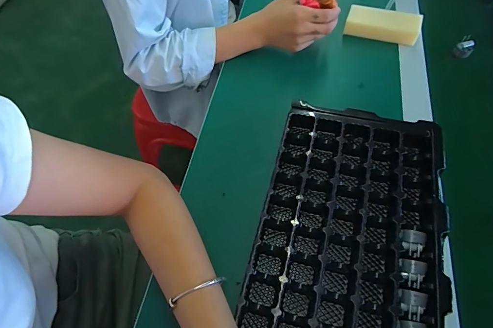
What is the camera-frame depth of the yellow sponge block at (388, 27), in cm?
52.7
